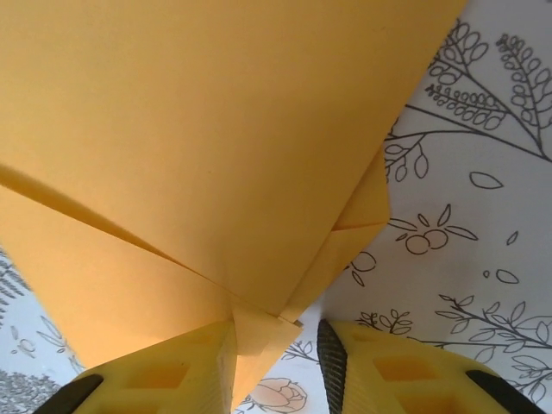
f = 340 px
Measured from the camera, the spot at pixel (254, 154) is 7 centimeters away.
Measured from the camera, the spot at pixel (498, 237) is 7 centimeters away.
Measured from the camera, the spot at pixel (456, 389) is 6 centimeters away.
